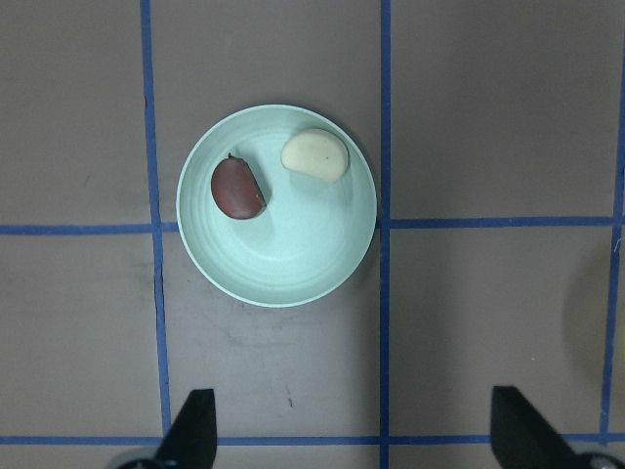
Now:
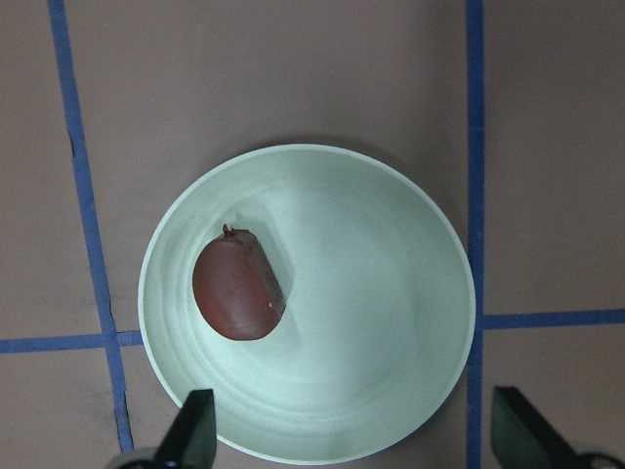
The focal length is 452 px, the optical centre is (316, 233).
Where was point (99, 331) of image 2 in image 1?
[149, 221]
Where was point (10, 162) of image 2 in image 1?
[105, 113]
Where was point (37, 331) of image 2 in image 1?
[110, 221]
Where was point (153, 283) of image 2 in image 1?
[187, 186]
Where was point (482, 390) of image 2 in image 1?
[390, 269]
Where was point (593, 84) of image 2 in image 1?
[449, 80]
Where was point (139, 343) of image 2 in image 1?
[174, 230]
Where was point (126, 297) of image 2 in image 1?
[168, 200]
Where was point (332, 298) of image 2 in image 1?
[295, 204]
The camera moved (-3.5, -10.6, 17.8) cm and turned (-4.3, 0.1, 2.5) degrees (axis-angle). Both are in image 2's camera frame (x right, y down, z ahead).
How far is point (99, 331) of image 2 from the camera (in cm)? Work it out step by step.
Same point in image 1: (149, 221)
Lens distortion: small
Corrected for the turn = (149, 221) rotated by (4.3, -0.1, -2.5) degrees = (146, 194)
Shift in y = 194 − 331 = -137 px
Pixels from centre = 194 − 233 = -39 px
Depth = (focal length × move down − pixels from centre × move ahead) ÷ shift = (452 × (-10.6) − (-39) × 17.8) ÷ (-137) = (-4791.2 − (-694.2)) ÷ (-137) = -4097 ÷ (-137) = 29.9 cm
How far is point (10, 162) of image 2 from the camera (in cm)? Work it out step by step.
Same point in image 1: (105, 113)
Lens distortion: small
Corrected for the turn = (105, 113) rotated by (4.3, -0.1, -2.5) degrees = (93, 85)
Shift in x = 93 − 10 = 83 px
Pixels from centre = 93 − 316 = -223 px
Depth = (focal length × move right − pixels from centre × move ahead) ÷ shift = (452 × (-3.5) − (-223) × 17.8) ÷ 83 = (-1582 − (-3969.4)) ÷ 83 = 2387.4 ÷ 83 = 28.8 cm
